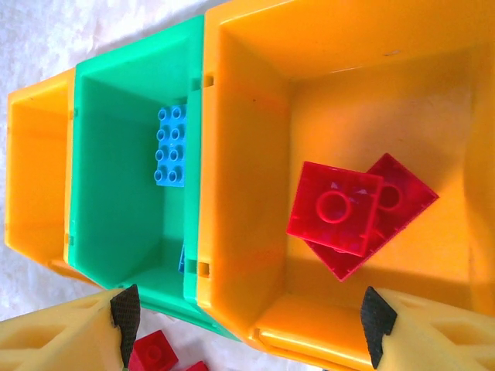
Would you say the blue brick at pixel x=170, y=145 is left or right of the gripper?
My answer: left.

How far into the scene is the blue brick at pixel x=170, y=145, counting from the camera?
Around 23.9 cm.

